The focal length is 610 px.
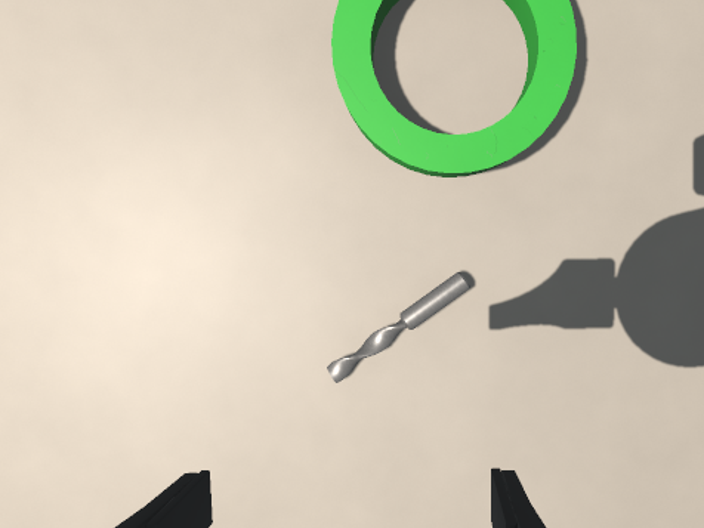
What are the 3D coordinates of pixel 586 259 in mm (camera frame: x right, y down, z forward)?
(121, -2, 301)

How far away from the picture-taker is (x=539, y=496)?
0.310 meters

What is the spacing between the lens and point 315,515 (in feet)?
1.057

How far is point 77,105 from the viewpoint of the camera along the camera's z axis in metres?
0.320

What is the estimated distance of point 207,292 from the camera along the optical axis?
12.61 inches

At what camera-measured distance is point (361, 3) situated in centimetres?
28.1

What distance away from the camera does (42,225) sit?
32.6 cm

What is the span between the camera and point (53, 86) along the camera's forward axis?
321mm

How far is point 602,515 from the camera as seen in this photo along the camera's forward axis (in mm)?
308

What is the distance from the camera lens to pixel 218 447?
325 millimetres
